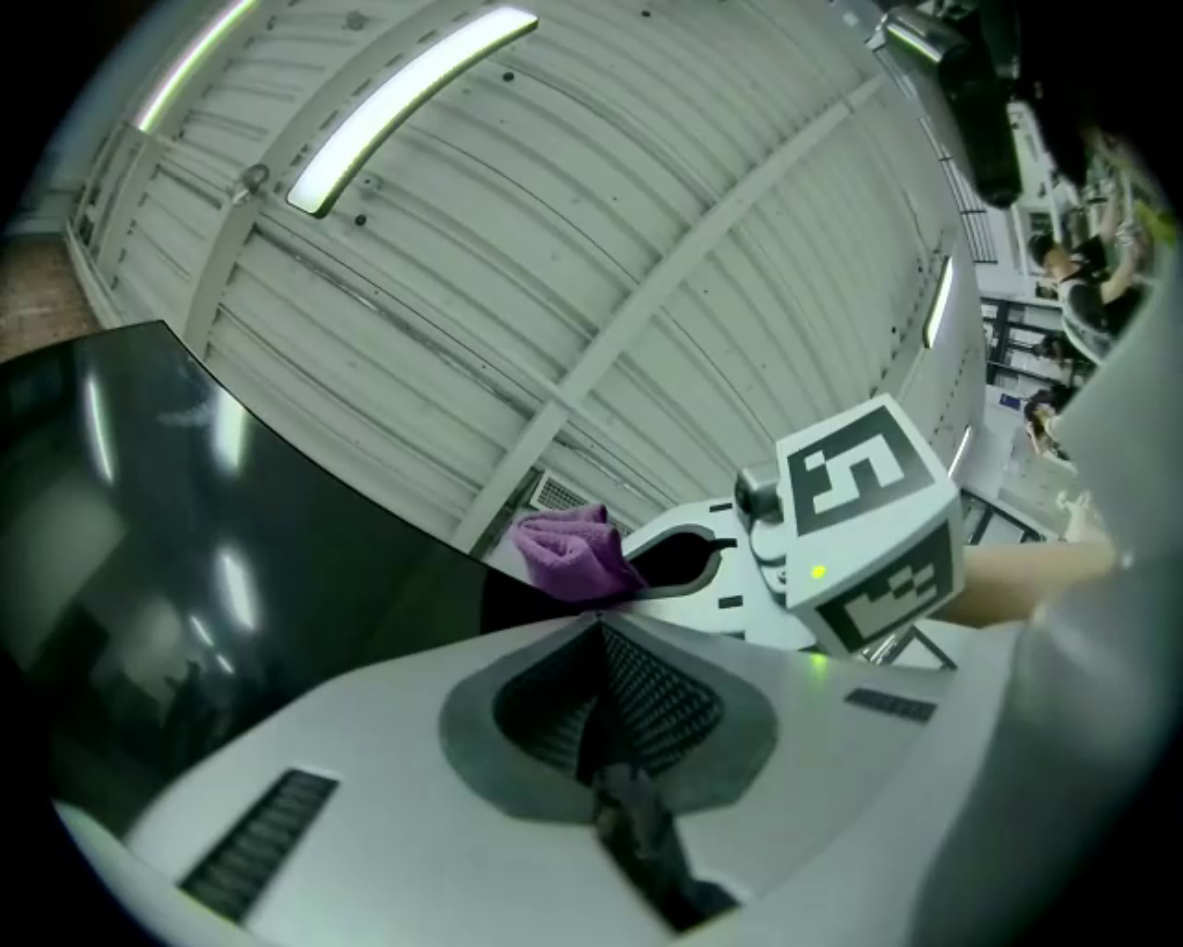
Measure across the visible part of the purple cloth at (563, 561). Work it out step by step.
True size: about 5.3 cm
Endpoints: (530, 578), (618, 534)
Apparent size = sqrt((618 - 530)^2 + (578 - 534)^2) = 98 px
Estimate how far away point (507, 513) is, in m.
1.21
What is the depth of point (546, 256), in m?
1.00
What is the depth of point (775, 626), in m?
0.09
